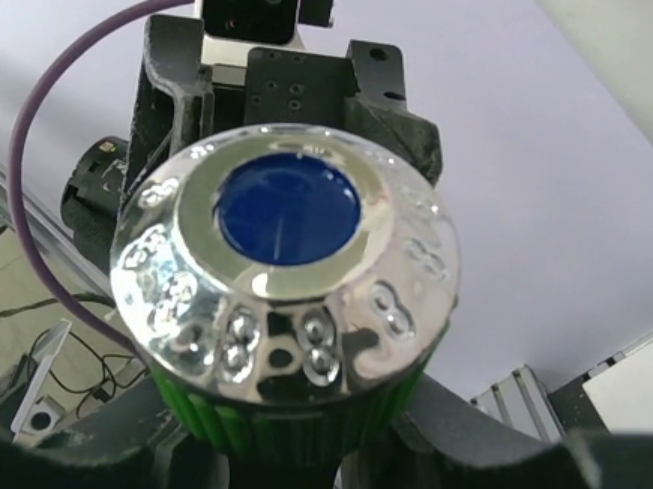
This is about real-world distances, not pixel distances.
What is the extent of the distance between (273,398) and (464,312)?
24.08 inches

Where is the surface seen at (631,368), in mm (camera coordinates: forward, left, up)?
(564, -288, -117)

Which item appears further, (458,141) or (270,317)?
(458,141)

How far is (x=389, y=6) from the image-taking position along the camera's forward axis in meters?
0.542

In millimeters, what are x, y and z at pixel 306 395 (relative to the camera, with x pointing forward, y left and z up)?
(66, 2, -17)

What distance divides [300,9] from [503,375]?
1.748 ft

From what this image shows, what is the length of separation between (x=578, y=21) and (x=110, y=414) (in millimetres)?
103

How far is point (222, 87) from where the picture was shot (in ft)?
0.750

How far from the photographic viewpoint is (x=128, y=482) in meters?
0.042

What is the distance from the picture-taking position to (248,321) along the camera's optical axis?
67 mm

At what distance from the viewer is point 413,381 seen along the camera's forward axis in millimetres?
73

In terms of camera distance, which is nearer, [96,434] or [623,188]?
[96,434]

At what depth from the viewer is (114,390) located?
68.3 centimetres

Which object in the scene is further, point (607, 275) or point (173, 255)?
point (607, 275)

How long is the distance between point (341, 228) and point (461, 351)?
0.629 meters

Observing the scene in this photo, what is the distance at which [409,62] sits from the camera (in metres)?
0.558

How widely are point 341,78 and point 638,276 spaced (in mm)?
503

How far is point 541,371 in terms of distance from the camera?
671mm

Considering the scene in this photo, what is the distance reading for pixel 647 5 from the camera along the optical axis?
0.103 meters

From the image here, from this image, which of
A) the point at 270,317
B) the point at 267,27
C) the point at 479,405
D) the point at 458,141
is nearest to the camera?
the point at 270,317

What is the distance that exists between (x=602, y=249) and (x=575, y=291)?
0.052 metres

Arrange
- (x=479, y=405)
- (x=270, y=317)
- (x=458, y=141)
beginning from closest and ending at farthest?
(x=270, y=317) < (x=458, y=141) < (x=479, y=405)

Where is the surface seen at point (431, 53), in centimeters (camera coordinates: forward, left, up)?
(55.3, -9.7, 17.8)
